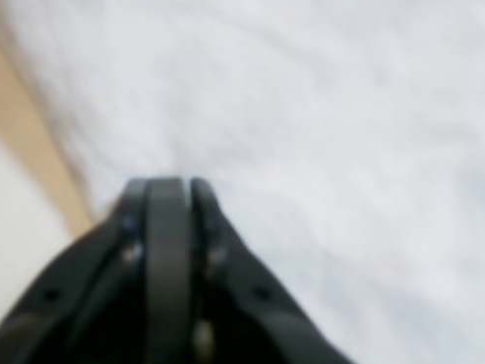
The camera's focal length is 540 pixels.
In this image, the depth of the point at column 51, row 240 is roughly 4.8 inches.
In camera coordinates, the point at column 357, row 35 has a depth of 5.8 inches.
The point at column 202, row 213 sits 4.2 inches from the camera.
